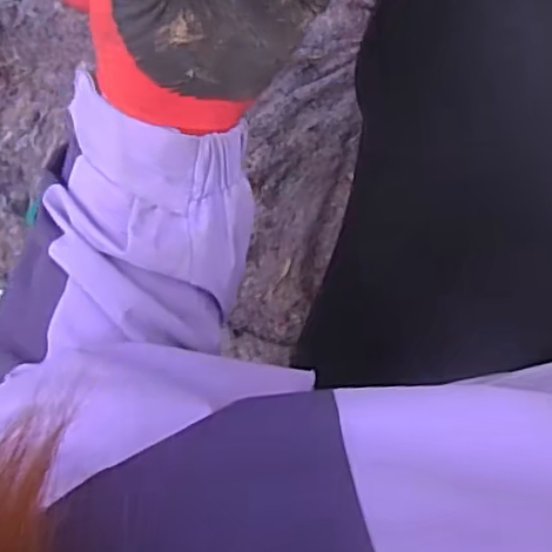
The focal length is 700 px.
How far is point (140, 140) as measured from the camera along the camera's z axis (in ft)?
1.12

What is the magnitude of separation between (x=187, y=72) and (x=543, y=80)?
0.23 m

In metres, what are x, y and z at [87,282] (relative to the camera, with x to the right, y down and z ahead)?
(-0.089, -0.001, 0.365)

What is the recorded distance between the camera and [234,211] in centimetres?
37.9

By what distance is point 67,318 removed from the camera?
372 millimetres

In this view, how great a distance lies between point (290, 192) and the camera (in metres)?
0.89

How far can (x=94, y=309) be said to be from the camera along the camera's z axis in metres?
0.37

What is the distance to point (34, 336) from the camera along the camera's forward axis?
38.1 cm

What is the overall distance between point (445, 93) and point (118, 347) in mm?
239

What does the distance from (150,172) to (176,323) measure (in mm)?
83

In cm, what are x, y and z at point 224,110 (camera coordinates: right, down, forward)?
(-2.6, -8.6, 35.9)

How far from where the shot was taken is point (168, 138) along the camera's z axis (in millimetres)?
343

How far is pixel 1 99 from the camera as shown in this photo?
0.92 m

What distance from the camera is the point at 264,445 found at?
23.3 centimetres

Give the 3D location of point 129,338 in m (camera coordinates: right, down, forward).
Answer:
(-0.069, 0.026, 0.371)
